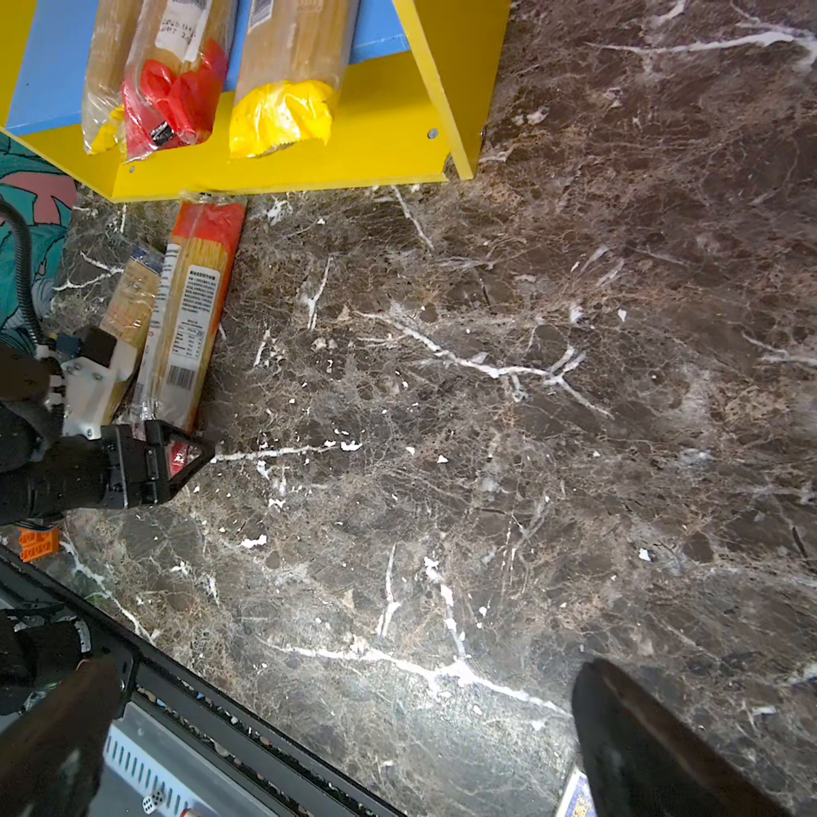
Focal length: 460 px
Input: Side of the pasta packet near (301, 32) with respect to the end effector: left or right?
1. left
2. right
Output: 1.
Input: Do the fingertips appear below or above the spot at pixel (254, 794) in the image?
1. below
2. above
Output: 2.
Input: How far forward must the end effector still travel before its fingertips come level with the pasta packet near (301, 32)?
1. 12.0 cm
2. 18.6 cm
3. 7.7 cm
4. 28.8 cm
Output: 4.
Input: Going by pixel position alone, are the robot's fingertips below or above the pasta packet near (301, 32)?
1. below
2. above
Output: 1.
